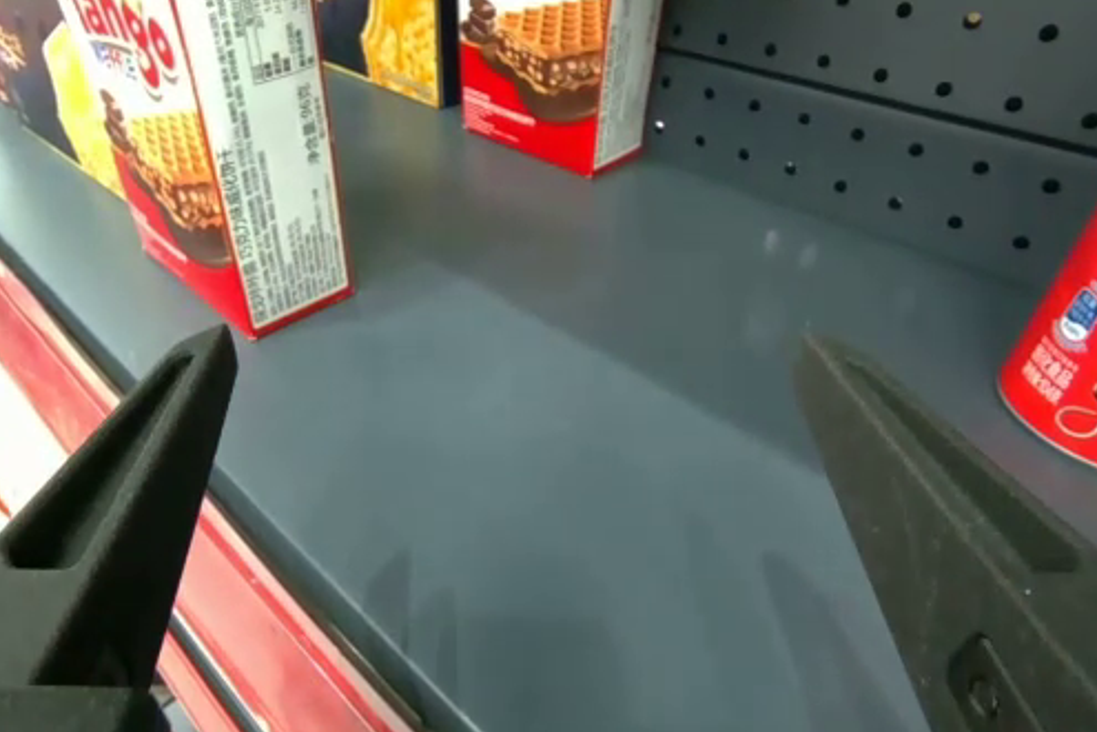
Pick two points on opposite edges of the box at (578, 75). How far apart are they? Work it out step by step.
Real size ≈ 10.9 cm
Edge pixels: (462, 75), (650, 75)
Apparent size = 650 - 462 = 188 px
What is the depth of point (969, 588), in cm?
8.0
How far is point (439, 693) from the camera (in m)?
0.190
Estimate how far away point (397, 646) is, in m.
0.199
